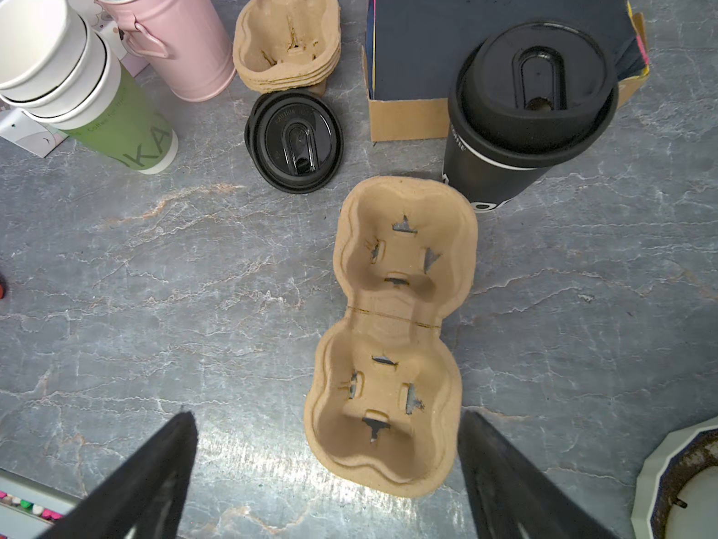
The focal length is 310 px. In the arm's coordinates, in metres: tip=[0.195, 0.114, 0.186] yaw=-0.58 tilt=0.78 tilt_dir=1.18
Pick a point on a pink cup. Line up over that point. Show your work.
Pink cup: pixel (170, 24)
Where the gripper would land: (361, 386)
Error right in the image ≈ -0.163 m
Error up in the image ≈ 0.293 m
Image right, in the arm's axes = (cos(yaw), sin(yaw)) = (cos(-0.58), sin(-0.58)) = (0.836, -0.548)
Image up, in the arm's axes = (-sin(yaw), cos(yaw)) = (0.548, 0.836)
Move = error right × image right + error up × image up = -0.163 × (0.836, -0.548) + 0.293 × (0.548, 0.836) = (0.024, 0.334) m
Target = tip + move = (0.195, 0.114) + (0.024, 0.334) = (0.219, 0.448) m
Distance to move = √(0.024² + 0.334²) = 0.335 m
Lined up before the move (within 0.02 m)? 0.335 ≥ 0.02, so no
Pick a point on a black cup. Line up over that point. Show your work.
Black cup: pixel (533, 95)
Where the gripper would land: (361, 386)
Error right in the image ≈ 0.107 m
Error up in the image ≈ 0.153 m
Image right, in the arm's axes = (cos(yaw), sin(yaw)) = (cos(-0.58), sin(-0.58)) = (0.836, -0.548)
Image up, in the arm's axes = (-sin(yaw), cos(yaw)) = (0.548, 0.836)
Move = error right × image right + error up × image up = 0.107 × (0.836, -0.548) + 0.153 × (0.548, 0.836) = (0.173, 0.069) m
Target = tip + move = (0.195, 0.114) + (0.173, 0.069) = (0.368, 0.183) m
Distance to move = √(0.173² + 0.069²) = 0.186 m
Lined up before the move (within 0.02 m)? 0.186 ≥ 0.02, so no
